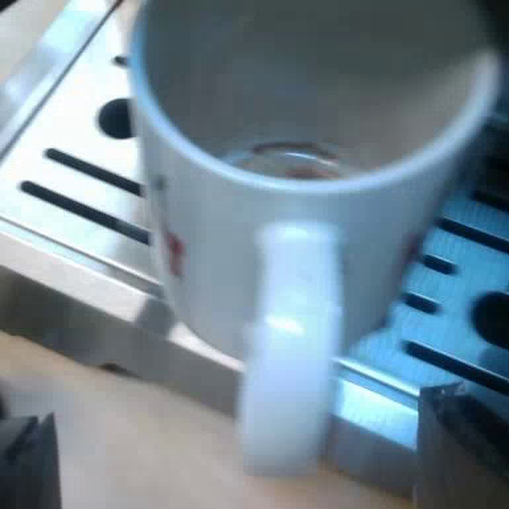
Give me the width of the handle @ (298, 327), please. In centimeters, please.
2 cm.

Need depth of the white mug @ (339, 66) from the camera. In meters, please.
0.22 m.

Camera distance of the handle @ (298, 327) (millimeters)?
163 mm.

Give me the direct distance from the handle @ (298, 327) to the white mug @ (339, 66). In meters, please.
0.09 m.

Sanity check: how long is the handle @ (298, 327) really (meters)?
0.06 m.

